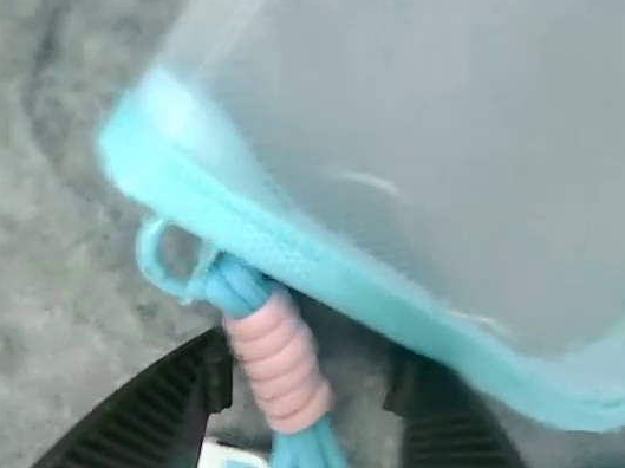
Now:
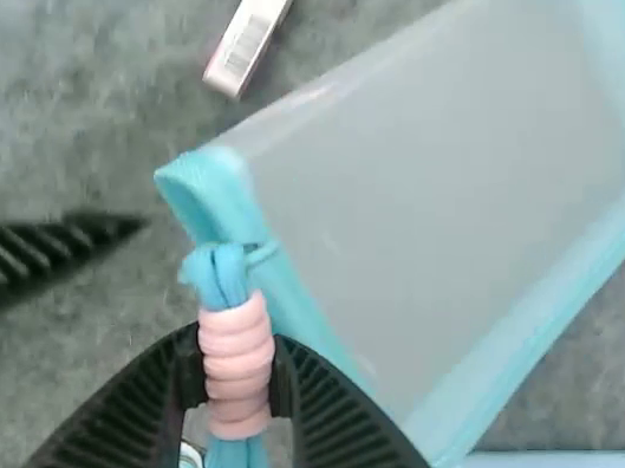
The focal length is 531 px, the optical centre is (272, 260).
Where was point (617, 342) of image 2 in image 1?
out of view
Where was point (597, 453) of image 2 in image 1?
out of view
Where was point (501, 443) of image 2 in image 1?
[622, 451]
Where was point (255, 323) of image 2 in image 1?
moved
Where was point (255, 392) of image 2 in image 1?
moved
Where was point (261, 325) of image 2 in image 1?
moved
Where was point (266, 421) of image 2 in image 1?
moved
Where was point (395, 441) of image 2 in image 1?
on the gripper
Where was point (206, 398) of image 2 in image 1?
on the gripper
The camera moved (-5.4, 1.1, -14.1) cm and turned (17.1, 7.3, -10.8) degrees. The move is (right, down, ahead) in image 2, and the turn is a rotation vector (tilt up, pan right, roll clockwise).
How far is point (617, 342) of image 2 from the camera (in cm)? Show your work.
Match in image 1: out of view, so can't triangulate
Depth ≈ 27.1 cm
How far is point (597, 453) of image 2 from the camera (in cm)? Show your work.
Match in image 1: out of view, so can't triangulate
Depth ≈ 26.6 cm
